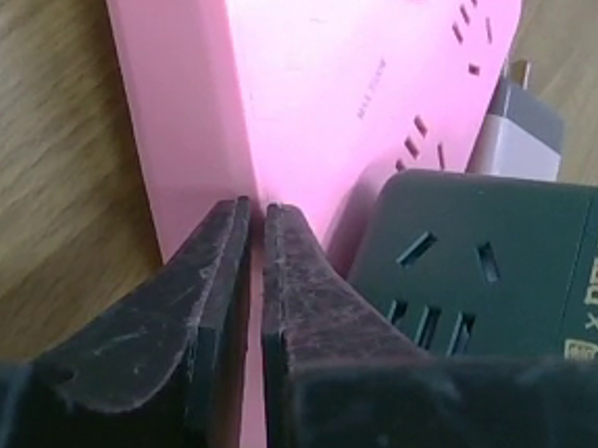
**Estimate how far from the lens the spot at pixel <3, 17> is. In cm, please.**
15.5

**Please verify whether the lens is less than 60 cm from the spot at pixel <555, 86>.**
yes

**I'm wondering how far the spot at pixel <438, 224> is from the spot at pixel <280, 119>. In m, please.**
0.038

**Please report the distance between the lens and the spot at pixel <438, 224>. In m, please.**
0.161

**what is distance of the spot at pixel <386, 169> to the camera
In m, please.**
0.182

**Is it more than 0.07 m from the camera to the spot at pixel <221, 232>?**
yes

